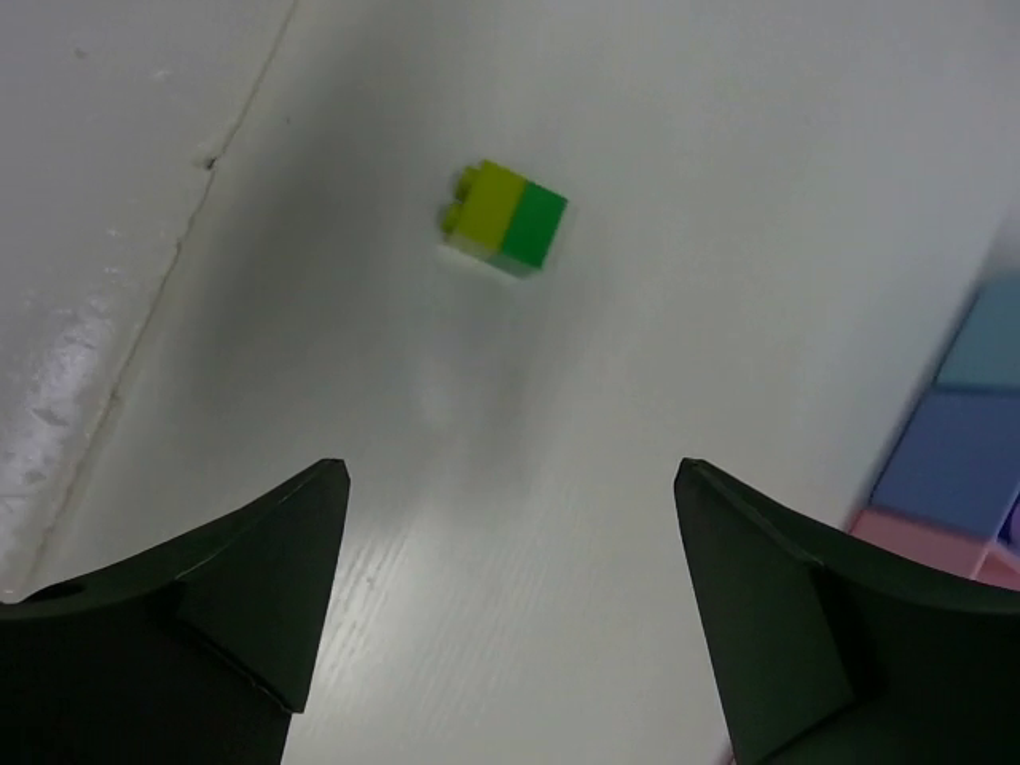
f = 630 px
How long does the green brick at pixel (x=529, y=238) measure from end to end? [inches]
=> 1.3 in
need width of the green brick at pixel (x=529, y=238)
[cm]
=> 1.8 cm
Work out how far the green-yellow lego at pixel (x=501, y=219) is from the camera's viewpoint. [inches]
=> 9.8 in
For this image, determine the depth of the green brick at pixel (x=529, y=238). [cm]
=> 25.3 cm
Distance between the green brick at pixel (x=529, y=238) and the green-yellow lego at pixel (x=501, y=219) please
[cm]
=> 1.4 cm
